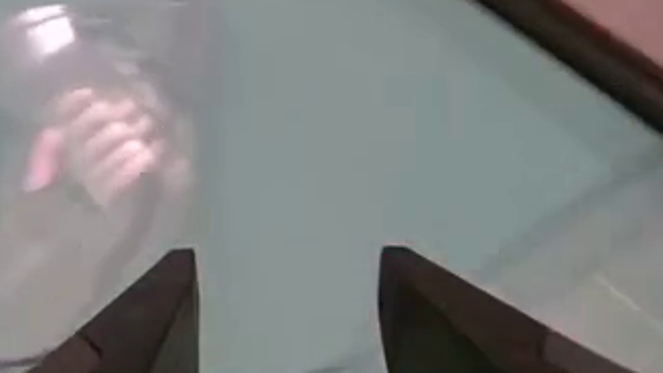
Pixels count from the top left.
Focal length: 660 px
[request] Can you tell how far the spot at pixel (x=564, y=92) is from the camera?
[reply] 350 millimeters
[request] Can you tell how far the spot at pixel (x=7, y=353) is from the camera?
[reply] 300 millimeters
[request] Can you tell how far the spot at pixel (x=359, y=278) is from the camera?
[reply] 310 millimeters
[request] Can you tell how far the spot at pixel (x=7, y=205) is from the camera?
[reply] 338 millimeters
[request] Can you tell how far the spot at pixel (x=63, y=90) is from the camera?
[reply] 371 millimeters
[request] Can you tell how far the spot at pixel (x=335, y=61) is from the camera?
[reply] 369 millimeters
